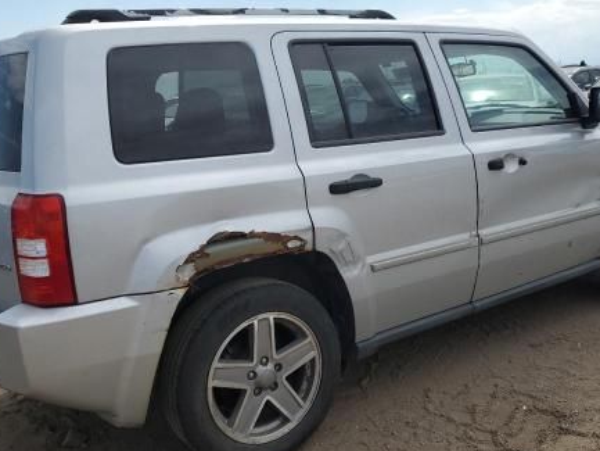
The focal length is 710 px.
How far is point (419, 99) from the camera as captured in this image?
345 centimetres

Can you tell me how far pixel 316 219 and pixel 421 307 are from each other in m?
0.84

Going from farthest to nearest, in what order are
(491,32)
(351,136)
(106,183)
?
(491,32)
(351,136)
(106,183)

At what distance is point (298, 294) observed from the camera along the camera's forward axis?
295cm

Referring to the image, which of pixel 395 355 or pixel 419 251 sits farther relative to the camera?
pixel 395 355

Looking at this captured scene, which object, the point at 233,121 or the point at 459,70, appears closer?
the point at 233,121

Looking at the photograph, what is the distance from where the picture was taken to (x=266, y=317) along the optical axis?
2.87 meters

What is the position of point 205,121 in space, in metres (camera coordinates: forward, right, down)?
(2.81, -0.37, -0.41)

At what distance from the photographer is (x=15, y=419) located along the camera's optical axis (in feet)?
11.6

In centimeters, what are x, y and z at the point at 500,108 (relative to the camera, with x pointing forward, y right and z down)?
(377, 108, -63)

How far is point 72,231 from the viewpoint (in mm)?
2435

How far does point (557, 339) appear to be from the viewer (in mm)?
4115

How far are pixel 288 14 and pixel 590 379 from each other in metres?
2.37

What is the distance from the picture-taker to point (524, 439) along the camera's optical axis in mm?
3047

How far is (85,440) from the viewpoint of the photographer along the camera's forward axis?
10.8 feet

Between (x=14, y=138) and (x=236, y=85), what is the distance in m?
0.86

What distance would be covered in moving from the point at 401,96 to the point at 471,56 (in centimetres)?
62

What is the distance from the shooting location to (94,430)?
3376mm

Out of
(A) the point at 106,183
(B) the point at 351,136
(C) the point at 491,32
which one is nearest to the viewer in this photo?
(A) the point at 106,183

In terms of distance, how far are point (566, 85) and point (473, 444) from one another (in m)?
2.23

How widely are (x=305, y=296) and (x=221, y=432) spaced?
64 cm

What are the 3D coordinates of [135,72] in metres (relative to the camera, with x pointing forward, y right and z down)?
(2.67, -0.61, -0.56)

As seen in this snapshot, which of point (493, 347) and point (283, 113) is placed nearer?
point (283, 113)
